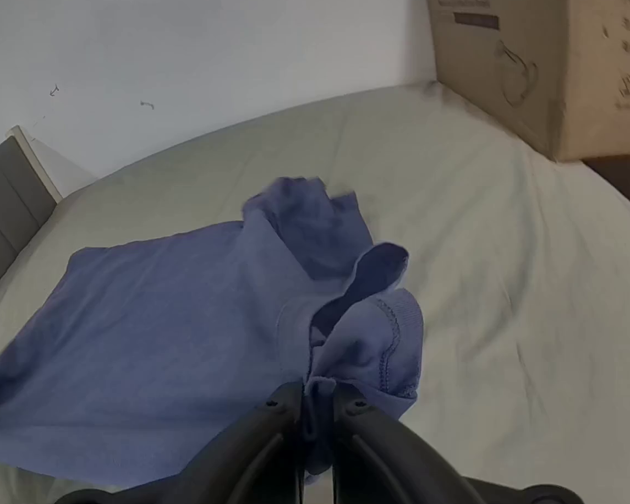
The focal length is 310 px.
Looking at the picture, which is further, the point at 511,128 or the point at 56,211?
the point at 56,211

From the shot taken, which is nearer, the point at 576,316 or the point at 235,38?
the point at 576,316

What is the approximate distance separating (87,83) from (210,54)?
1.513ft

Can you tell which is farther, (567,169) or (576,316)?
(567,169)

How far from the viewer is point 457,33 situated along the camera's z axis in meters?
0.61

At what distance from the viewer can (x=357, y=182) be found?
18.35 inches

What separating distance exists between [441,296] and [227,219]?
13.15 inches

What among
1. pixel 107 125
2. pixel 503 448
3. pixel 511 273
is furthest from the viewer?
pixel 107 125

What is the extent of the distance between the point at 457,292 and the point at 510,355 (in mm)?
81

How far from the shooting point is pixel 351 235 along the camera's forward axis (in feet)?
1.19

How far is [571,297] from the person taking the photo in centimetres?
23.7

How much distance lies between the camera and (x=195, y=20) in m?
0.71

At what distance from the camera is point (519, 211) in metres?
0.34

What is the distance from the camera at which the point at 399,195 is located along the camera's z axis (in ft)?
1.36

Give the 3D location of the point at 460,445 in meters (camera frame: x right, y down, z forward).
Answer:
(0.105, 0.140, 0.183)

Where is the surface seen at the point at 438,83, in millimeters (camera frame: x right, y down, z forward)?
(372, -510, 815)

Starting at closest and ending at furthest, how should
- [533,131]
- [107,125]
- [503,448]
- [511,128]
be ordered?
1. [503,448]
2. [533,131]
3. [511,128]
4. [107,125]

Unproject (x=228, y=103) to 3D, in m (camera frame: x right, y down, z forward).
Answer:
(-0.275, -0.472, 0.898)

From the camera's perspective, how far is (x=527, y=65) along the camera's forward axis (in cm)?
39.6

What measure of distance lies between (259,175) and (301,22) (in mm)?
553

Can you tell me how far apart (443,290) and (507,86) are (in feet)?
1.59

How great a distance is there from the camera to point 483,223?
33.8 centimetres

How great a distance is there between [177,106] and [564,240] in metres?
1.05
